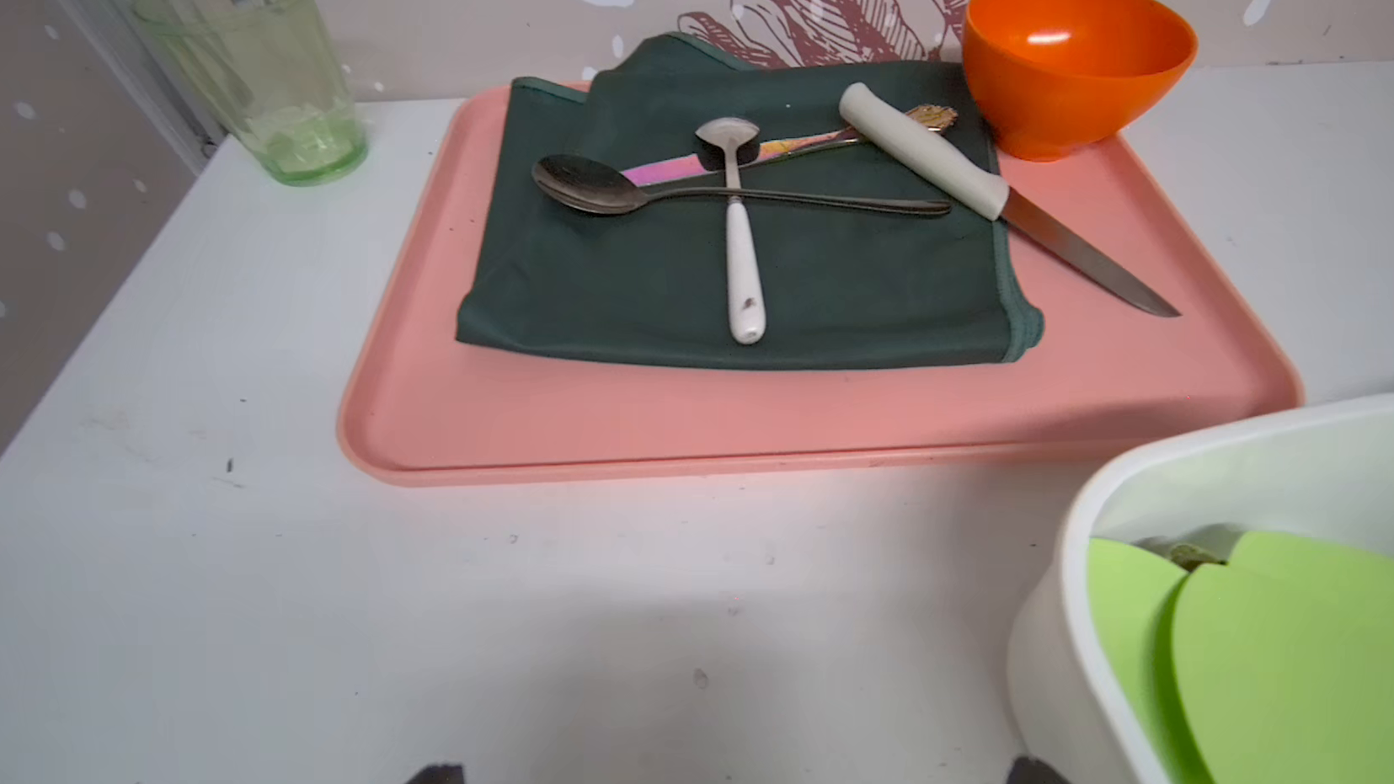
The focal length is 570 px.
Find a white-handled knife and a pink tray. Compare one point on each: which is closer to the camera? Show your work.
White-handled knife: pixel (877, 120), depth ≈ 31.2 cm
Pink tray: pixel (451, 411), depth ≈ 23.1 cm
Comparison: 23.1 < 31.2
Closer to the camera: pink tray
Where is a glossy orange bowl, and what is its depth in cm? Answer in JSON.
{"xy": [1079, 50], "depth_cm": 32.2}
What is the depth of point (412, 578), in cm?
19.7
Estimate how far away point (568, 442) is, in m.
0.223
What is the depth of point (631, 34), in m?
0.384
